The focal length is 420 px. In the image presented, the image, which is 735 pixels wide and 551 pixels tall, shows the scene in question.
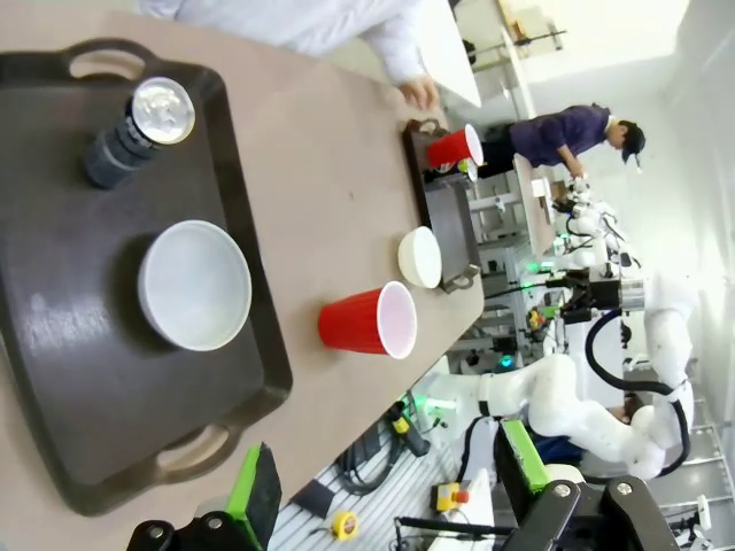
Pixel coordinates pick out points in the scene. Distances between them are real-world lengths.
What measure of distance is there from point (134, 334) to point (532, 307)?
8.436 feet

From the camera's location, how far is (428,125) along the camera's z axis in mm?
937

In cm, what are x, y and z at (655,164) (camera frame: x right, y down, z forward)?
(332.8, -135.5, 387.2)

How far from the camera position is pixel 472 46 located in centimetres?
386.0

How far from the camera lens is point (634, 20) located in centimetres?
294.2

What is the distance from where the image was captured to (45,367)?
0.25m

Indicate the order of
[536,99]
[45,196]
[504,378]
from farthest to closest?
[536,99], [504,378], [45,196]

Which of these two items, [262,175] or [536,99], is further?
[536,99]

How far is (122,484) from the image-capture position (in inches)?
11.03

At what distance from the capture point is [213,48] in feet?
1.42

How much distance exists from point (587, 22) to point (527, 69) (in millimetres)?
877

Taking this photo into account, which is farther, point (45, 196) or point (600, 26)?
point (600, 26)

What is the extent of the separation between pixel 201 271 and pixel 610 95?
488.3cm

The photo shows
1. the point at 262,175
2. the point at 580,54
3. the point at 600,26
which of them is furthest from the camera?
the point at 580,54

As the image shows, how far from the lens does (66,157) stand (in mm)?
279

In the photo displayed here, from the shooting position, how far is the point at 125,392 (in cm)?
31.1

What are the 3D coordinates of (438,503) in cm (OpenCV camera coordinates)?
(20.3, 63.1, 106.2)

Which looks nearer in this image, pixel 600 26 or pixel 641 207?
pixel 600 26

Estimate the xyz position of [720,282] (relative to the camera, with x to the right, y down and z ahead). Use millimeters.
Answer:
(3759, 10, 3283)

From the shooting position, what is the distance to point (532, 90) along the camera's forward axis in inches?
158.23

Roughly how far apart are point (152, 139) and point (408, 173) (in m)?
0.66

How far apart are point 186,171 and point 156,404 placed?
23.3 centimetres

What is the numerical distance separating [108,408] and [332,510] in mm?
569
